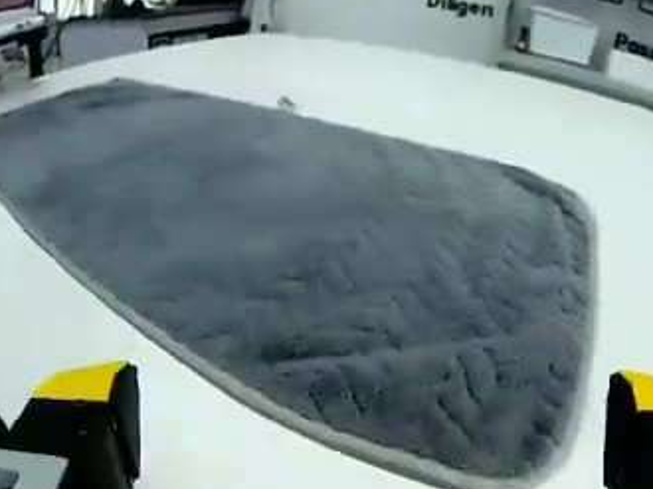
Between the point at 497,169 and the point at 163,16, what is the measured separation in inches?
98.69

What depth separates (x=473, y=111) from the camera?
0.582m

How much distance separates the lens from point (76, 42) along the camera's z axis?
2338 mm

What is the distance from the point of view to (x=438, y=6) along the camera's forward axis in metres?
2.394

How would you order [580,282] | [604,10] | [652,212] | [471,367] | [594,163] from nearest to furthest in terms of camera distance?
1. [471,367]
2. [580,282]
3. [652,212]
4. [594,163]
5. [604,10]

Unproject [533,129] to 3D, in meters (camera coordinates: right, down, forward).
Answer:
(0.295, -0.158, 0.529)

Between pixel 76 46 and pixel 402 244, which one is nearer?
pixel 402 244

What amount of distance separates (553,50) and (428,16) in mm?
938

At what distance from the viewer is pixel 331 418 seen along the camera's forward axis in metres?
0.163

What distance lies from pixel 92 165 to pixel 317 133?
0.234 m

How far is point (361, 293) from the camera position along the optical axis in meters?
0.228

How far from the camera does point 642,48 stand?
1.863 meters

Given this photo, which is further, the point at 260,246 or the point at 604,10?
the point at 604,10

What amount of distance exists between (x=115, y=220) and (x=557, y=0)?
2.779 m

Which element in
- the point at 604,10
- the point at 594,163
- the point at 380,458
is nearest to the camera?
the point at 380,458

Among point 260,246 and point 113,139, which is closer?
point 260,246

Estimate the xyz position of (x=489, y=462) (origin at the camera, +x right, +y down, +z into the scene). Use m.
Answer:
(0.062, 0.089, 0.142)

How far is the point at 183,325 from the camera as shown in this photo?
0.198m

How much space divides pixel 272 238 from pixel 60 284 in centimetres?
14.1

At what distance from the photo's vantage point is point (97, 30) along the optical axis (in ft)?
7.161

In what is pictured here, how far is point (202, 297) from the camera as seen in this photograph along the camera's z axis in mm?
215

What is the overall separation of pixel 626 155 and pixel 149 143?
2.015 feet

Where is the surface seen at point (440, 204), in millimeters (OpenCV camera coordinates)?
(88, -30, 316)
